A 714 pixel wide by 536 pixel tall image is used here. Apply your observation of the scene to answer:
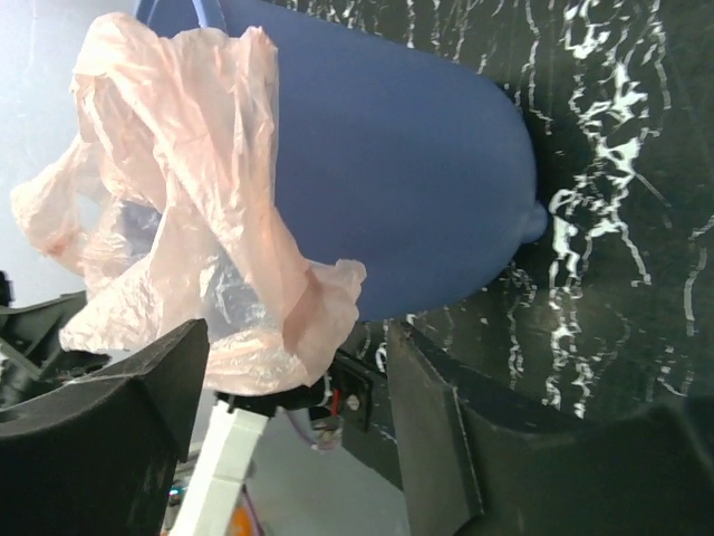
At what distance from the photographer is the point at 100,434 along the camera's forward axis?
0.071m

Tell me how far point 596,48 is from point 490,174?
4.83 inches

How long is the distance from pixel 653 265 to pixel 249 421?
17.36 inches

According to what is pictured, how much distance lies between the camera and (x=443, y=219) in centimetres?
31.2

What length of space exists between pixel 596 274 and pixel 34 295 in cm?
74.7

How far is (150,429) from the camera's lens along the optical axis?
9.2 cm

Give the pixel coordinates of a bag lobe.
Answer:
(291, 313)

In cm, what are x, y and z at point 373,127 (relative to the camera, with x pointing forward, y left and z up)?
(26.6, -0.8, 7.6)

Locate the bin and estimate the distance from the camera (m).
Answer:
[393, 156], 0.276 m

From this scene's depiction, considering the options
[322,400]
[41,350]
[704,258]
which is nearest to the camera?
[704,258]

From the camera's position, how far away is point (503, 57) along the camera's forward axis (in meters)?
0.413

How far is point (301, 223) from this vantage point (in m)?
0.249

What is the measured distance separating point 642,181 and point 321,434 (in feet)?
1.696

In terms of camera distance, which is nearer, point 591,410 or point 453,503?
point 453,503

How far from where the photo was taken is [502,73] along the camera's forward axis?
41.3 centimetres

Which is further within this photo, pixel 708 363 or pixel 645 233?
pixel 645 233

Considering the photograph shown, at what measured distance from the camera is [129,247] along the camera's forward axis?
1.180 feet

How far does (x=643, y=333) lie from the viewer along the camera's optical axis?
337 mm

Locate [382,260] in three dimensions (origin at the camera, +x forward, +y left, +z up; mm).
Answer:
(296, -14, 4)
